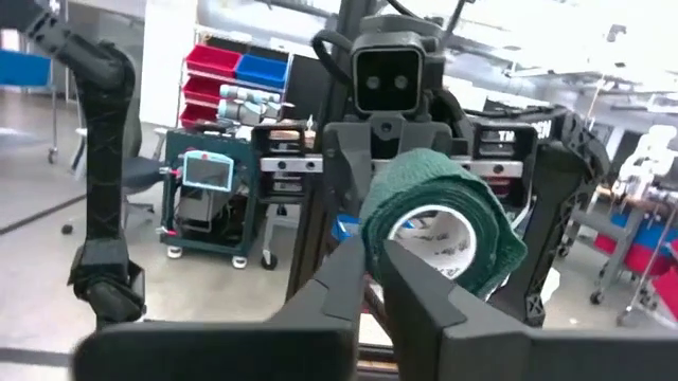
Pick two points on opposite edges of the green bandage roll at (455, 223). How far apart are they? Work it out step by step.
Real span ≈ 5.2 cm
Opposite edges: (362, 209), (512, 232)
Apparent span = √((512 − 362)² + (232 − 209)²) = 152 px
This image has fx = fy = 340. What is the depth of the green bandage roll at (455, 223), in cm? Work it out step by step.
Distance from the camera = focal length × real span / apparent span = 340 × 5.2 / 152 = 11.6 cm
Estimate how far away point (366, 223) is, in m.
0.119
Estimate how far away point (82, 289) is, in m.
0.420
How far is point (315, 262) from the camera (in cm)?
45.1
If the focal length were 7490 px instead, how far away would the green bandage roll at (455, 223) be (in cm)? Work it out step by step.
Distance from the camera = focal length × real span / apparent span = 7490 × 5.2 / 152 = 256.2 cm
